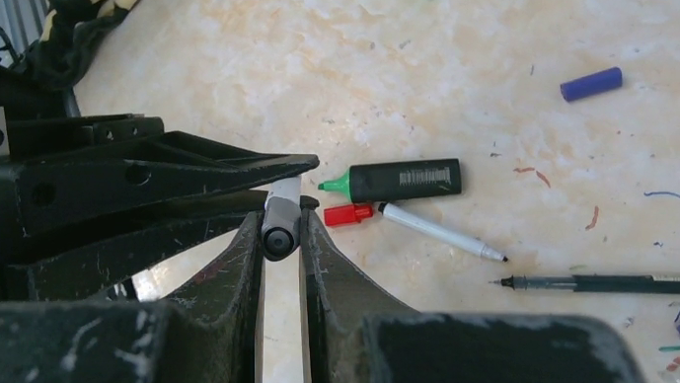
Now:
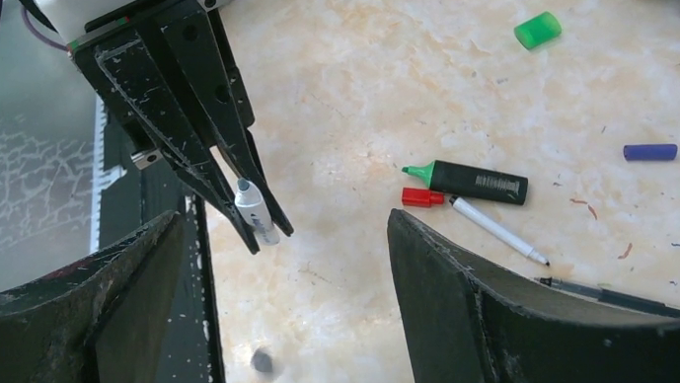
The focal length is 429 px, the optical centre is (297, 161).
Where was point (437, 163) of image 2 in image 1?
[352, 170]
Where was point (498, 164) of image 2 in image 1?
[424, 148]
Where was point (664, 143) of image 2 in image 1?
[604, 69]
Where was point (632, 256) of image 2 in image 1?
[601, 222]
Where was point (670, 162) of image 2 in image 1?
[619, 89]
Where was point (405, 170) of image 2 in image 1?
[321, 187]
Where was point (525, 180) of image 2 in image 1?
[455, 161]
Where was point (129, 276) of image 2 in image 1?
on the gripper
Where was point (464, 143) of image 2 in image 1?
[380, 134]
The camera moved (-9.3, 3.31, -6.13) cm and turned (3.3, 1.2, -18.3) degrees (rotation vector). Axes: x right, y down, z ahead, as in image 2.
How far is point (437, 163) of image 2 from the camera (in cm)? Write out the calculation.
Same point in image 1: (352, 170)
Lens distortion: small
Corrected for the turn = (352, 170) rotated by (-3.3, -1.2, 18.3) degrees = (334, 210)
Parallax in x = 334 - 437 = -103 px
Pixels from centre = 334 - 297 = 37 px
Depth = (focal length * move right - pixels from centre * move ahead) / parallax = (429 * (-9.3) - 37 * (-6.13)) / (-103) = (-3989.7 - (-226.81)) / (-103) = -3762.89 / (-103) = 36.5 cm
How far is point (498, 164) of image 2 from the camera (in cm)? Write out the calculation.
Same point in image 1: (424, 148)
Lens distortion: small
Corrected for the turn = (424, 148) rotated by (-3.3, -1.2, 18.3) degrees = (409, 211)
Parallax in x = 409 - 498 = -89 px
Pixels from centre = 409 - 297 = 112 px
Depth = (focal length * move right - pixels from centre * move ahead) / parallax = (429 * (-9.3) - 112 * (-6.13)) / (-89) = (-3989.7 - (-686.56)) / (-89) = -3303.14 / (-89) = 37.1 cm
